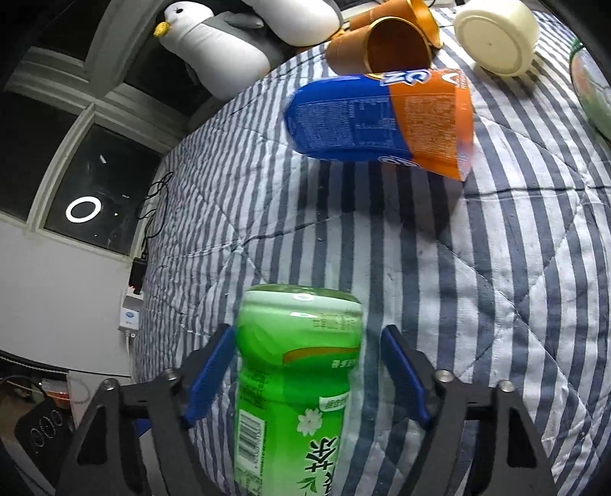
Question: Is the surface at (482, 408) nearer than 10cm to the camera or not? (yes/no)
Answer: yes

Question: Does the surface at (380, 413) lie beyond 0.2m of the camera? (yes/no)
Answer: no

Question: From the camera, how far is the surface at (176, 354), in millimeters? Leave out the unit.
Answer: 275

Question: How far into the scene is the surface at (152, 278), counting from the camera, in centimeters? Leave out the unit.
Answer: 41.2

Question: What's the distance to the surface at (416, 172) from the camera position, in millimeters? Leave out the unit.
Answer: 139

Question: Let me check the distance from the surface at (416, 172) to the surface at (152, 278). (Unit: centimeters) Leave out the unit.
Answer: 48.8

